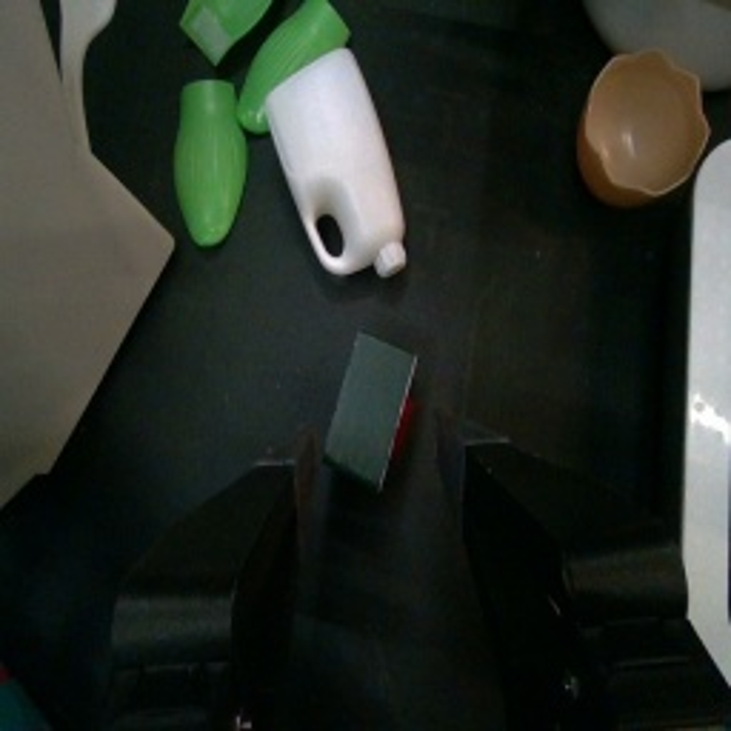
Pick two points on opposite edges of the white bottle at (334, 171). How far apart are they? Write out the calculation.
Physical size ≈ 4.2 cm
Edges: (289, 187), (387, 154)
Size in the image = √((387 - 289)² + (187 - 154)²) = 103 px
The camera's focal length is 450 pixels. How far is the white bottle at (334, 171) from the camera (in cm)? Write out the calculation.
Depth = focal length × physical size / size in the image = 450 × 4.2 / 103 = 18.3 cm
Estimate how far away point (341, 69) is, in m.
0.19
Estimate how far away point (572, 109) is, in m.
0.20
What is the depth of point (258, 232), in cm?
20.6
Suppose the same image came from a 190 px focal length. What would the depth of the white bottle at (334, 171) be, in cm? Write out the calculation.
Depth = focal length × physical size / size in the image = 190 × 4.2 / 103 = 7.7 cm
